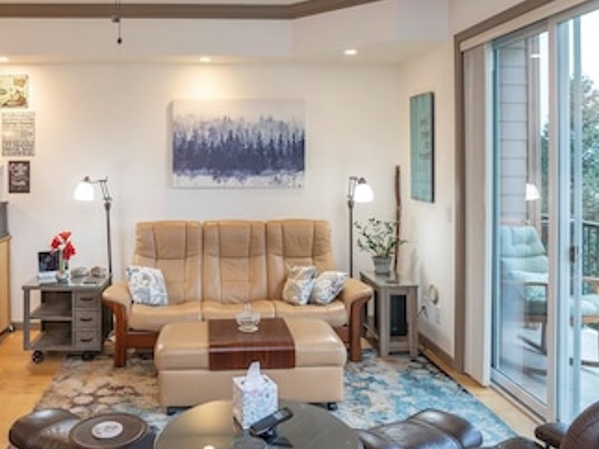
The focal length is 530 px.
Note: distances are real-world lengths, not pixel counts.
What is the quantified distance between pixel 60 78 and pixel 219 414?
3635 mm

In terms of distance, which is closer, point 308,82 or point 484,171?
point 484,171

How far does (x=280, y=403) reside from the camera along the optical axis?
262cm

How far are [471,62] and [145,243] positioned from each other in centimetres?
296

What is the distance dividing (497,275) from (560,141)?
115cm

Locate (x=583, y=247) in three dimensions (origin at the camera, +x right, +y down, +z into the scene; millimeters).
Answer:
(1513, 103, 3170)

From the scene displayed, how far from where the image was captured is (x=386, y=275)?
4.71m

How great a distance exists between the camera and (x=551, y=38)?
10.4 ft

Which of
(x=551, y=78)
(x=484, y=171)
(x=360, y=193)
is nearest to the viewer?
(x=551, y=78)

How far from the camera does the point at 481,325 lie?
4.06 meters

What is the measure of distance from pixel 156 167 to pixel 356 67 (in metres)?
2.14

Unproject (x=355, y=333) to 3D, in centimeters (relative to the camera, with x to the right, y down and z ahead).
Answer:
(40, 81, 429)

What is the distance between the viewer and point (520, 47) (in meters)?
3.58

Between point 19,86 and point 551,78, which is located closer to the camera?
point 551,78

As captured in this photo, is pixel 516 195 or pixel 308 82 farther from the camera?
pixel 308 82

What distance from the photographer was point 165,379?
3.38m

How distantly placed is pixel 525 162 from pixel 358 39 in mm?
1597

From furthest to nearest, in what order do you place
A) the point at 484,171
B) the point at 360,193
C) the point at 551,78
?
the point at 360,193 → the point at 484,171 → the point at 551,78

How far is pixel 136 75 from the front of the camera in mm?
4781

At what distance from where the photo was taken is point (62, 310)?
14.1ft

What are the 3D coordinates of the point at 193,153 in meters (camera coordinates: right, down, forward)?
(-1.00, -0.68, 4.88)

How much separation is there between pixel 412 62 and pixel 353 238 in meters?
1.71

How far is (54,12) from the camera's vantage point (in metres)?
4.24
